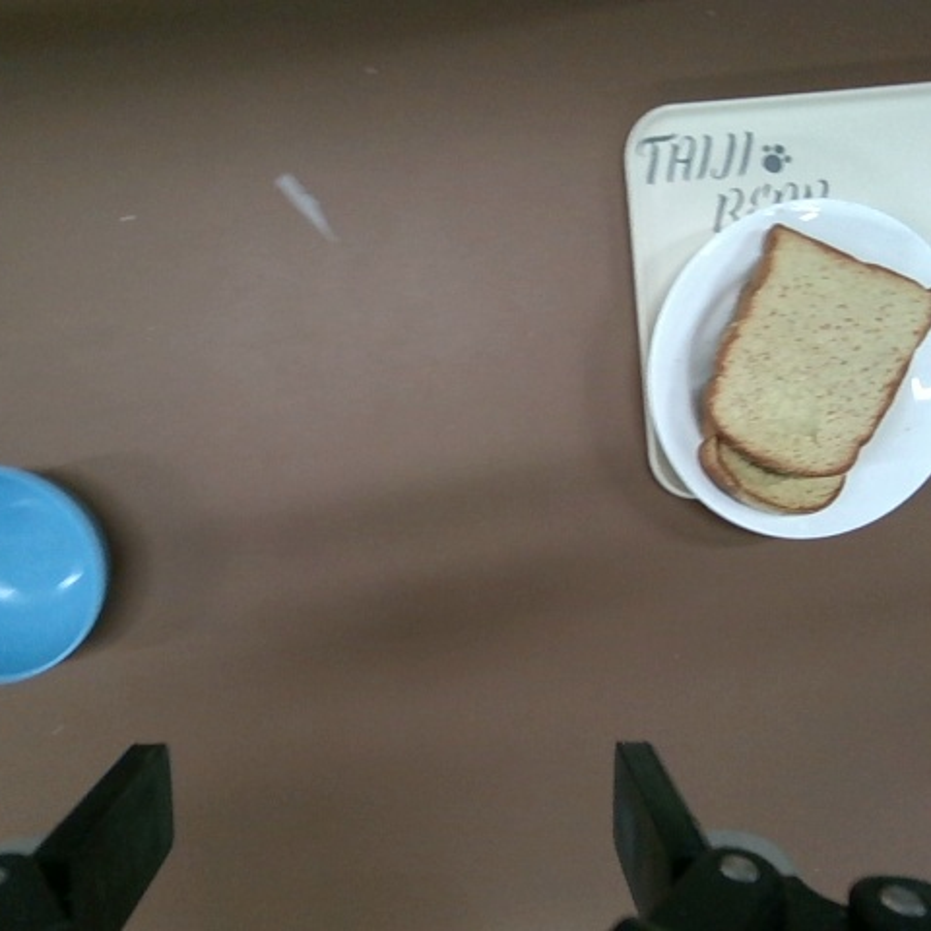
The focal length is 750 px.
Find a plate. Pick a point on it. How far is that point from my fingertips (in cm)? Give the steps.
Where the fingertips would meet: pixel (395, 758), depth ~ 16.4 cm
Plate: pixel (916, 431), depth ~ 53.8 cm
Ahead = object depth - fingertip depth = 53.8 - 16.4 = 37.4 cm
Right of the fingertips ~ 35.3 cm
Down from the fingertips ~ -9.3 cm
Total distance = sqrt(ahead**2 + right**2 + down**2) = sqrt(37.4**2 + 35.3**2 + (-9.3)**2) = 52.3 cm
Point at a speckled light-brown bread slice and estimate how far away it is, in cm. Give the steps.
Pixel: (827, 330)
Opposite edges: (771, 471), (858, 261)
Apparent span = sqrt((858 - 771)**2 + (471 - 261)**2) = 227 px
Actual span ~ 14.2 cm
Depth = focal length * actual span / apparent span = 750 * 14.2 / 227 = 46.9 cm
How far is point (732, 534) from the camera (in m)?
0.537
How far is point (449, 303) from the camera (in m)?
0.508
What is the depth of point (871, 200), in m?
0.521
